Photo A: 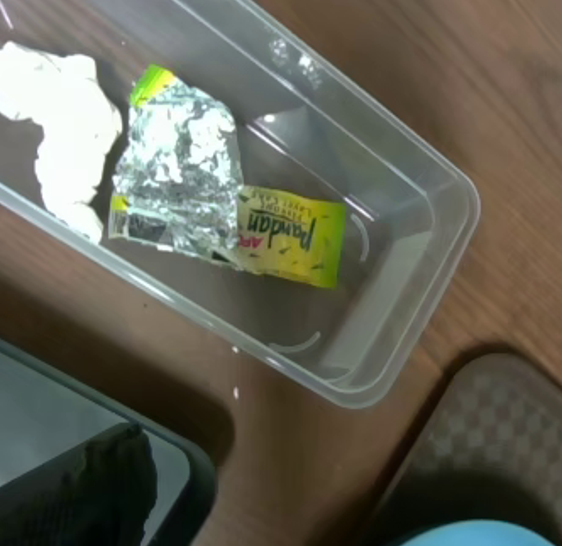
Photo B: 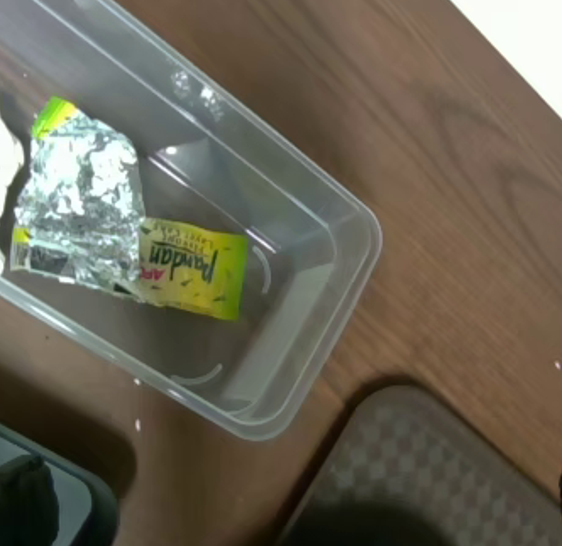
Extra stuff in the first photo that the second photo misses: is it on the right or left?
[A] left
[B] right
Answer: [A]
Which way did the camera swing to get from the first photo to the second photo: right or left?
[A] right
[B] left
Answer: [A]
